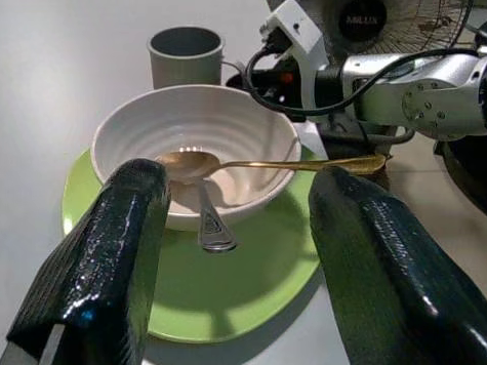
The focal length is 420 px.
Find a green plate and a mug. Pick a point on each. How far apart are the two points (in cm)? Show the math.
Green plate: at (211, 297), depth ≈ 26.5 cm
Mug: at (193, 58), depth ≈ 37.0 cm
Difference in the image plane ≈ 17.3 cm
Depth difference = 37.0 − 26.5 = 10.5 cm
Distance = √(difference in the image plane² + depth difference²) = √(17.3² + 10.5²) = 20.2 cm
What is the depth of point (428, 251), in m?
0.06
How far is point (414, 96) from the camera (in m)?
0.30
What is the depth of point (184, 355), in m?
0.24
